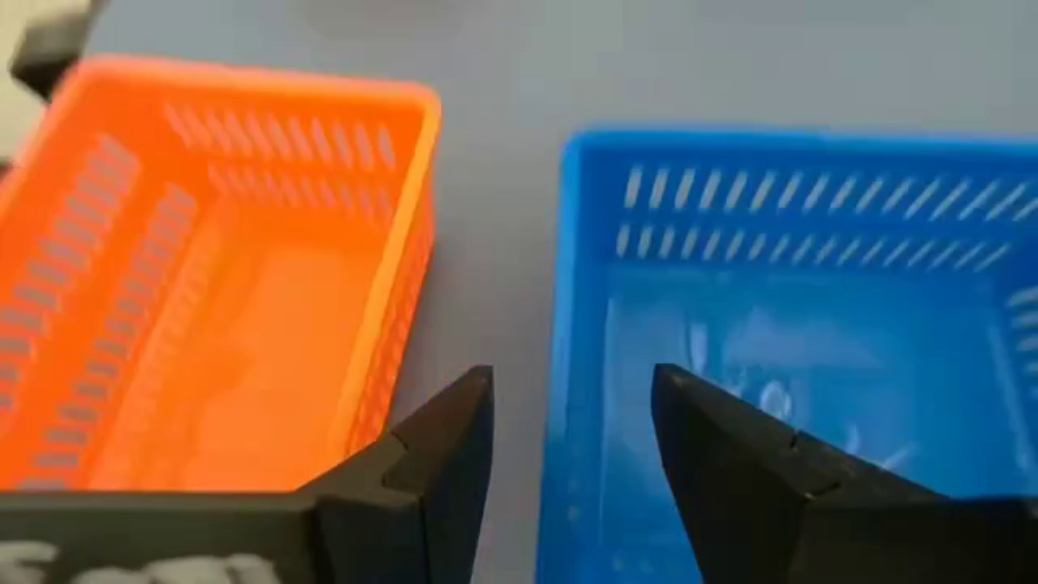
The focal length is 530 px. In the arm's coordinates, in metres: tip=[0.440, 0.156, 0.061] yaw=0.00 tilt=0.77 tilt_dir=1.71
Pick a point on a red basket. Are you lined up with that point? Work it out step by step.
Red basket: at (211, 278)
Going straight down, the gripper lands at: (577, 421)
Offset right in the picture ≈ -0.124 m
Offset up in the picture ≈ 0.049 m
Picture right, in the arm's axes = (cos(yaw), sin(yaw)) = (cos(0.00), sin(0.00)) = (1.000, 0.000)
Picture up, in the arm's axes = (-sin(yaw), cos(yaw)) = (0.000, 1.000)
Move = offset right × picture right + offset up × picture up = -0.124 × (1.000, 0.000) + 0.049 × (0.000, 1.000) = (-0.124, 0.049) m
Goal = tip + move = (0.440, 0.156) + (-0.124, 0.049) = (0.316, 0.205) m
Length of the move = √((-0.124)² + 0.049²) = 0.133 m
Lined up (within 0.02 m)? 0.133 ≥ 0.02, so no
